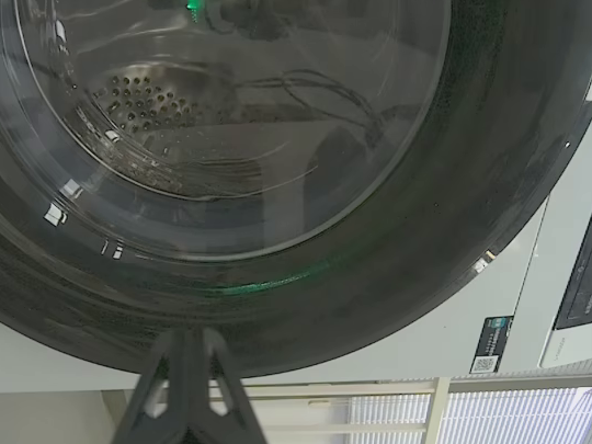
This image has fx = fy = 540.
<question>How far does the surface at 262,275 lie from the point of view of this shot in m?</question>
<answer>0.466</answer>
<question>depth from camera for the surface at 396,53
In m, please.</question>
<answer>0.416</answer>
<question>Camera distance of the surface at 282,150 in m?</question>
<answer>0.455</answer>
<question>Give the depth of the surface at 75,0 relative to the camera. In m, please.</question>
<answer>0.384</answer>
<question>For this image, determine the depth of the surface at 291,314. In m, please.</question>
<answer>0.462</answer>
